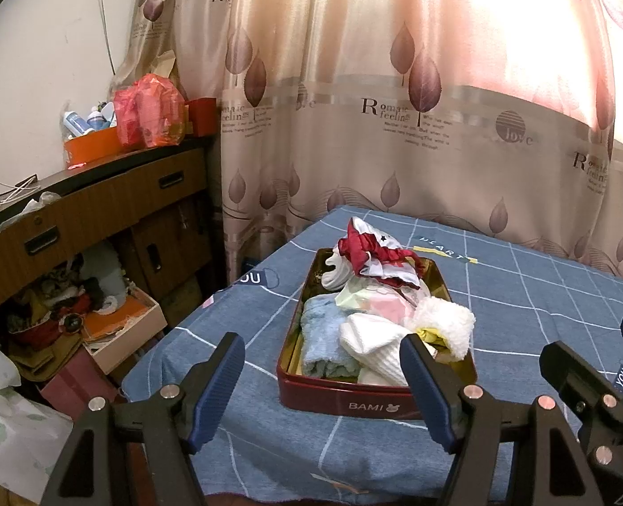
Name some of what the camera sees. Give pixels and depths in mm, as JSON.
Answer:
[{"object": "dark red rectangular metal tin", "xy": [373, 405], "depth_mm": 198}, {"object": "folded light blue towel", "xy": [322, 337], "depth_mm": 251}]

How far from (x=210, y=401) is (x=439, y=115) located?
0.643 meters

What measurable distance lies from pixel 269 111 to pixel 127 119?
1.401 ft

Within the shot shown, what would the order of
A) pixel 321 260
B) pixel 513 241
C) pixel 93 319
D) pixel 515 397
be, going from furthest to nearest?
pixel 93 319
pixel 513 241
pixel 321 260
pixel 515 397

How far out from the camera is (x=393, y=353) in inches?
7.93

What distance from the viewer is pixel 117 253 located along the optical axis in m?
0.772

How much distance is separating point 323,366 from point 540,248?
656 millimetres

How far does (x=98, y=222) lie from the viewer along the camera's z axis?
509 millimetres

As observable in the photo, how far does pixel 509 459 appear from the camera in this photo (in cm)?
13.8

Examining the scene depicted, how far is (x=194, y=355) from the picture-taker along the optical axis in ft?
0.877

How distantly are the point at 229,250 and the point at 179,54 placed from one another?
2.467 ft

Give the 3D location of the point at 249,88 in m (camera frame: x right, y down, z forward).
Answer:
(-0.159, -0.413, 0.586)

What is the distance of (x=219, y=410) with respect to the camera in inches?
3.01

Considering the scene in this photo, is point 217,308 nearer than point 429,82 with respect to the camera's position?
Yes

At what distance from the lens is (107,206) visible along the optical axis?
0.524 meters

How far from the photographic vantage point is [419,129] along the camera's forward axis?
543 mm

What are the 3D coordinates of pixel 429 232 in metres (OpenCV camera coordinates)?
(0.273, -0.050, 0.590)

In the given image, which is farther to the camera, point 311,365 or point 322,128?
point 322,128
